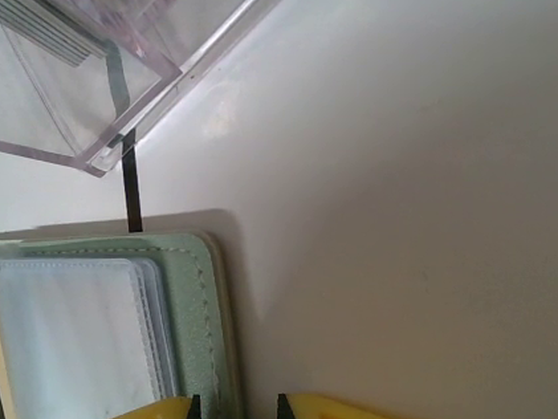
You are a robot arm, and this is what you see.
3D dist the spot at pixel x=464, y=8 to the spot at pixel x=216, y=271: 5.5 cm.
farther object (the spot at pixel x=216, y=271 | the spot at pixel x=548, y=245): The spot at pixel x=216, y=271.
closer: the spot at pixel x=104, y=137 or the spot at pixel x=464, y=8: The spot at pixel x=464, y=8.
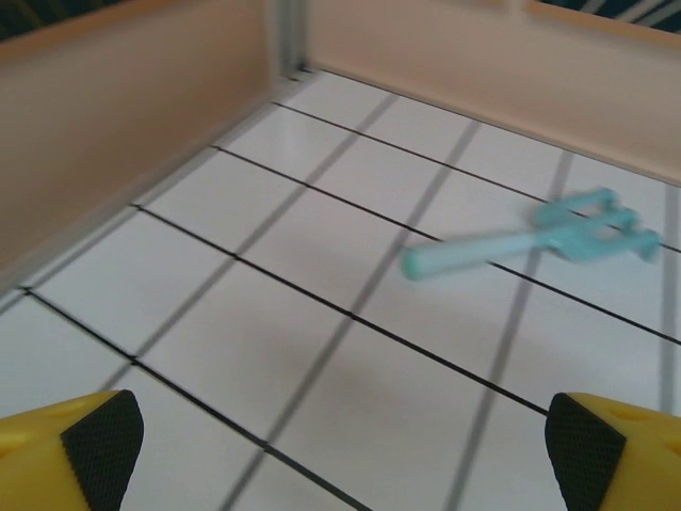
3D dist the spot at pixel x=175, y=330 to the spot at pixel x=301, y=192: 16.1 cm.
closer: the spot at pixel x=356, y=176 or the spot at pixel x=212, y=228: The spot at pixel x=212, y=228.
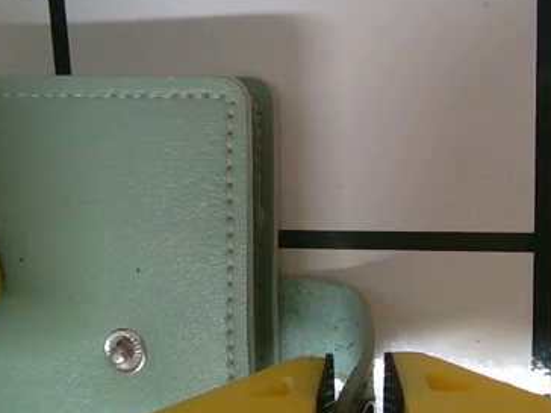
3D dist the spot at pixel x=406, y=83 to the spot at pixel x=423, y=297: 4.3 cm.
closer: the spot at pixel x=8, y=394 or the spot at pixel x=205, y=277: The spot at pixel x=205, y=277.
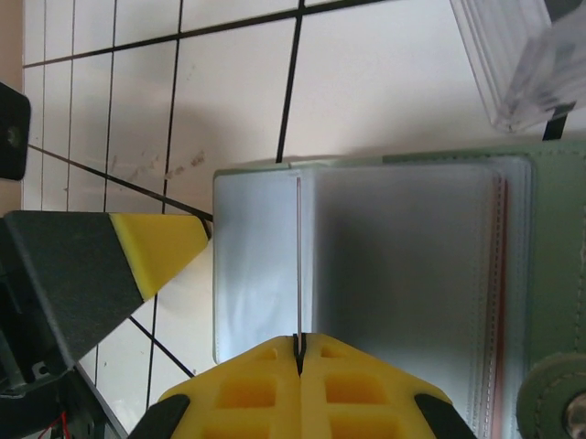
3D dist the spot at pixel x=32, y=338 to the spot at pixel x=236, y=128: 12.5 cm.
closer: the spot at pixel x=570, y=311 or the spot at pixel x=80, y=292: The spot at pixel x=570, y=311.
